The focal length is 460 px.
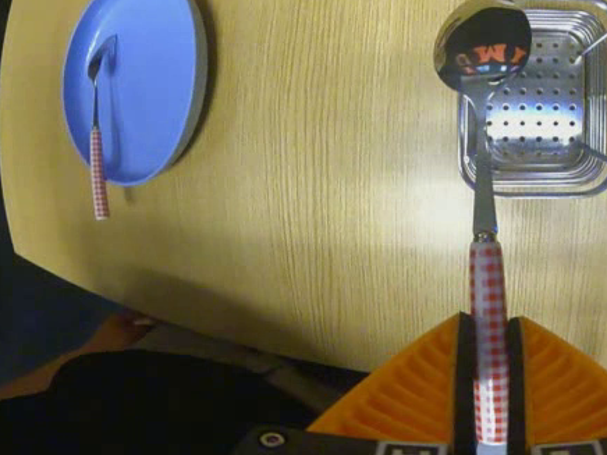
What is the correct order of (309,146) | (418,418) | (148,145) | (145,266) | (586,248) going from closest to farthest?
(418,418)
(586,248)
(309,146)
(148,145)
(145,266)

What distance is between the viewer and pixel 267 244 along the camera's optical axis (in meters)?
0.374

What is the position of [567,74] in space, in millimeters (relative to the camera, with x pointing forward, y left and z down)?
(226, -156, -105)

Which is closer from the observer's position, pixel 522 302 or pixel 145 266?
pixel 522 302

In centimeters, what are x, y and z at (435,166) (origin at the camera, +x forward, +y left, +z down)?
(29.0, -8.7, -4.6)

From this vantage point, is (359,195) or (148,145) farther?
(148,145)

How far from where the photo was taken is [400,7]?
270 mm

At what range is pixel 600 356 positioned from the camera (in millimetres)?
273

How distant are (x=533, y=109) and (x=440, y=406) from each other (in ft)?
0.729

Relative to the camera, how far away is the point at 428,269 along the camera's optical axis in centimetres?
31.5

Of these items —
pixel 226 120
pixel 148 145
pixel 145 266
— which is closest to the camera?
pixel 226 120

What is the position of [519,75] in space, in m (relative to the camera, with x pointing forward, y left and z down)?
(0.237, -0.128, -0.105)

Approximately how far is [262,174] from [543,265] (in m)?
0.221

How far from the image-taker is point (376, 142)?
30.5 centimetres

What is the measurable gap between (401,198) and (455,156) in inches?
2.01

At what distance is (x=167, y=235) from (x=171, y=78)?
0.530ft

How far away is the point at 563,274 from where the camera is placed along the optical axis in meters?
0.268

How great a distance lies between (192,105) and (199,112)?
38 millimetres

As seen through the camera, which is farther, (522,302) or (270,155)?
(270,155)

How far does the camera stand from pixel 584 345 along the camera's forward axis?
0.906 ft

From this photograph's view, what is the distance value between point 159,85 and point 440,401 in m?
0.374

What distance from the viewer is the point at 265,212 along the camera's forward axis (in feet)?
1.201

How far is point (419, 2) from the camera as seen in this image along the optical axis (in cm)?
26.2
